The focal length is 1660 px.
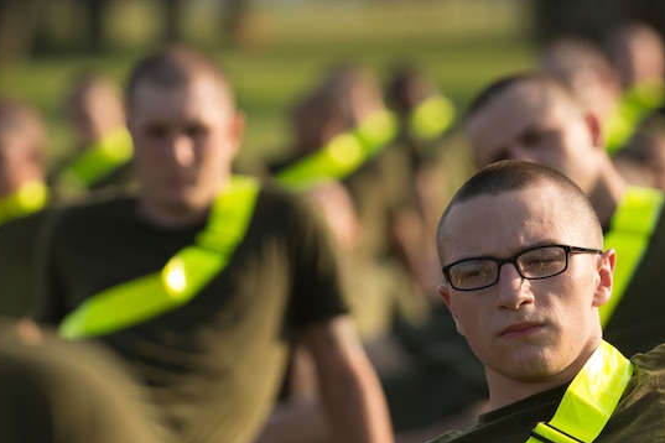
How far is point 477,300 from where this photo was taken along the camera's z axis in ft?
12.6

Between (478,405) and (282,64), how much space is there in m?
42.8

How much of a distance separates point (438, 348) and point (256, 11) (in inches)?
2736

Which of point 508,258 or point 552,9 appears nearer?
point 508,258

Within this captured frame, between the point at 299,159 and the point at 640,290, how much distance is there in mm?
7296

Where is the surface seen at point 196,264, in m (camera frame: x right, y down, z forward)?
(-0.51, 0.16, 6.17)

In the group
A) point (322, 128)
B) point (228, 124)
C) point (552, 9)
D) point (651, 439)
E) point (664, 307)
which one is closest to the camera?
point (651, 439)

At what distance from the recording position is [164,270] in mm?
6186

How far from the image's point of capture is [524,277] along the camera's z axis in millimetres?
3825

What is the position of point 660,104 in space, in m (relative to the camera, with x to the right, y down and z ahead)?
(2.51, -0.89, 12.73)

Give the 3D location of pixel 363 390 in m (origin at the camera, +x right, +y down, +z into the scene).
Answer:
(0.11, 0.59, 5.81)

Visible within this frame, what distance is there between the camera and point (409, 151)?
13.3 m

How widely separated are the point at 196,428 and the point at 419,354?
3.19 m

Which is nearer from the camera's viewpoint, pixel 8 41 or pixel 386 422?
pixel 386 422

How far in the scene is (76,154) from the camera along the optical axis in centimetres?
1213

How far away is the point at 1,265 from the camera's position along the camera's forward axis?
26.7 ft

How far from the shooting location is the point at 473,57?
1869 inches

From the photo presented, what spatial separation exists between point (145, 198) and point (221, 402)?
0.86m

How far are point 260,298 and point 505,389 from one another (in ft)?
8.03

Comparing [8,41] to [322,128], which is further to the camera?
[8,41]

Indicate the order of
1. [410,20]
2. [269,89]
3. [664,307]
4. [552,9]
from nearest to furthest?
[664,307] < [552,9] < [269,89] < [410,20]

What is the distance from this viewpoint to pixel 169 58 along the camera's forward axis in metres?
6.55

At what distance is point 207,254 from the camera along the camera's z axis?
6156mm
